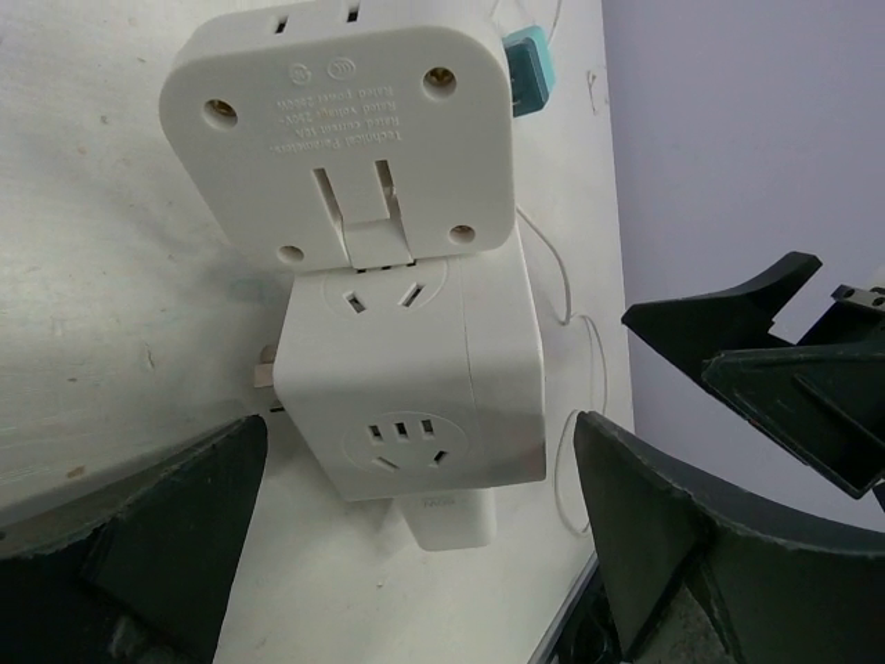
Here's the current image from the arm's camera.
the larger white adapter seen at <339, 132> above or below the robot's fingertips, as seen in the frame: Above
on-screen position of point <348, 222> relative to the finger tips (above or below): Above
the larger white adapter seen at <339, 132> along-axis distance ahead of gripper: 1.2 centimeters
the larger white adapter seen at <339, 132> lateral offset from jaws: Left: 1.2 centimeters
